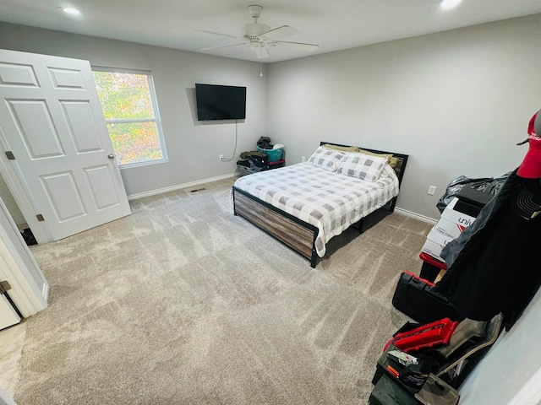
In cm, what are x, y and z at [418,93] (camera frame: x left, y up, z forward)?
(-195, 145, 283)

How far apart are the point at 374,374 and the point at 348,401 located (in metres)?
0.24

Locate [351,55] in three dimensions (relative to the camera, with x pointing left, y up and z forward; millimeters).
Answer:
(-1241, 2268, 3279)

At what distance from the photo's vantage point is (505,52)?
218cm

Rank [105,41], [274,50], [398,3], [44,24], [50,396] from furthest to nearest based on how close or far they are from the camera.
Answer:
[274,50], [105,41], [44,24], [398,3], [50,396]

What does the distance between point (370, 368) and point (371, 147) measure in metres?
3.02

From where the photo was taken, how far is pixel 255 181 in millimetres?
2857

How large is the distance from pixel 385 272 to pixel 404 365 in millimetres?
1121

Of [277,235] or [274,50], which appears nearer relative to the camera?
[277,235]

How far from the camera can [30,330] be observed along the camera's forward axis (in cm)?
157

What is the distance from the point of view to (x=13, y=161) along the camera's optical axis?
220cm

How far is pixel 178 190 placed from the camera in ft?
13.5

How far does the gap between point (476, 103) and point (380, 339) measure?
9.18 feet

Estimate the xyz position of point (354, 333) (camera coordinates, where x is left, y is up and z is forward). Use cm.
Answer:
(-62, -97, 157)

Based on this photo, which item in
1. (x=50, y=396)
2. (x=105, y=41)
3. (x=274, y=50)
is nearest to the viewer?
(x=50, y=396)

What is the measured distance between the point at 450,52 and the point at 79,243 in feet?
16.1

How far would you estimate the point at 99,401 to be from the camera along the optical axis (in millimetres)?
1193

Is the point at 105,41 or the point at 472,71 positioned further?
the point at 105,41

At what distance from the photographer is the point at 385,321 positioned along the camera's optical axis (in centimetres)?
165

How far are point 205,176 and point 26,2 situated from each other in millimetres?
2996

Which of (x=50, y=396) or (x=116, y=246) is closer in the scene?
(x=50, y=396)

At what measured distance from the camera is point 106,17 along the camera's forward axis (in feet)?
7.14

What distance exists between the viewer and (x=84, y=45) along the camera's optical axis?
2736 millimetres
